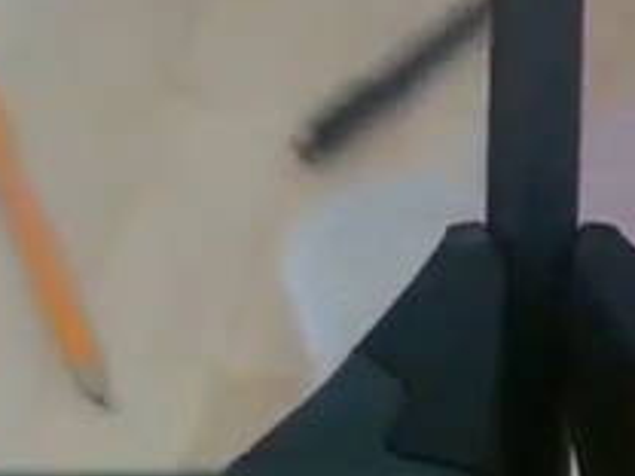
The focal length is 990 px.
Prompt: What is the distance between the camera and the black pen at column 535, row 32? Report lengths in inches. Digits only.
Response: 4.1

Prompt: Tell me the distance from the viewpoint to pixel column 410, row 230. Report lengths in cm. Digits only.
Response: 32.6

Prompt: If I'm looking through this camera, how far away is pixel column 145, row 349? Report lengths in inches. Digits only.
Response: 12.5

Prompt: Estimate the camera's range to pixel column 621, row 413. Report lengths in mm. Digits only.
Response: 82

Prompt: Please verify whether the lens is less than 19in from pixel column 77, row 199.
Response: Yes.

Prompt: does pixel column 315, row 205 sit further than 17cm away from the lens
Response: Yes.

